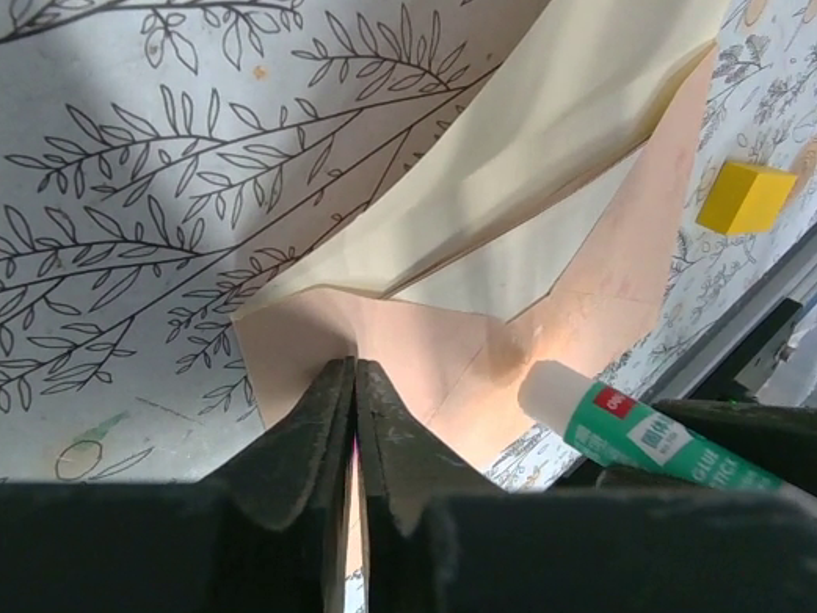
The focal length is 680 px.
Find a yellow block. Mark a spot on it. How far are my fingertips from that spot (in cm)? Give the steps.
Where the fingertips would meet: pixel (349, 374), depth ≈ 14.9 cm
Yellow block: pixel (750, 188), depth ≈ 24.0 cm
Forward = object depth − fingertip depth = 24.0 − 14.9 = 9.1 cm
Right of the fingertips ≈ 14.2 cm
Down from the fingertips ≈ -5.5 cm
Total distance = √(forward² + right² + down²) = √(9.1² + 14.2² + (-5.5)²) = 17.7 cm
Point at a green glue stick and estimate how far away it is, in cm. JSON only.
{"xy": [617, 430], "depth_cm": 16.9}
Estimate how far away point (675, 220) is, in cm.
22.4
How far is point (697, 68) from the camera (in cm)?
18.6
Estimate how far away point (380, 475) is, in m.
0.083
